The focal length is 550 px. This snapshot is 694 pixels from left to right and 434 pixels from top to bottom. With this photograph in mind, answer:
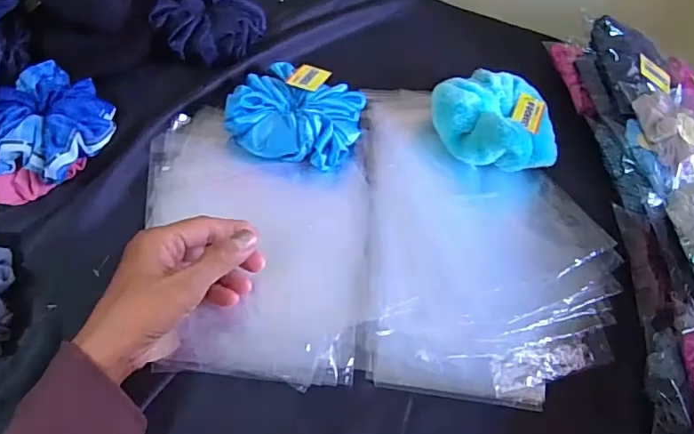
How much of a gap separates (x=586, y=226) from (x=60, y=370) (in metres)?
0.491

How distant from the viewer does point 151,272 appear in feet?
1.064

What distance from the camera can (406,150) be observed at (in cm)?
53.2

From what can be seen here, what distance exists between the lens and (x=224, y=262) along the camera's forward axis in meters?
0.347

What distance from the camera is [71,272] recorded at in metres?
0.402

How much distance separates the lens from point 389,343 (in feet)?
1.348

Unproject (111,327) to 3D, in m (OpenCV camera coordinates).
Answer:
(-0.140, 0.065, 0.300)

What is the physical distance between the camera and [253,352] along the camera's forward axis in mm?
390

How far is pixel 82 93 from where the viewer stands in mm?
452

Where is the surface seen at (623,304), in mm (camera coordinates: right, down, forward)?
(282, 71, 493)

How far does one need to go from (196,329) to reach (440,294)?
0.645 feet

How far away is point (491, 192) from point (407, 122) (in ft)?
0.353

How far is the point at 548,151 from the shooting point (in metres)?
0.557

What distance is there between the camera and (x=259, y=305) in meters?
0.408

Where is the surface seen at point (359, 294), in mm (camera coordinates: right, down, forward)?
(10, 60, 428)

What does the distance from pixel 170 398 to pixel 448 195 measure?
0.307 m
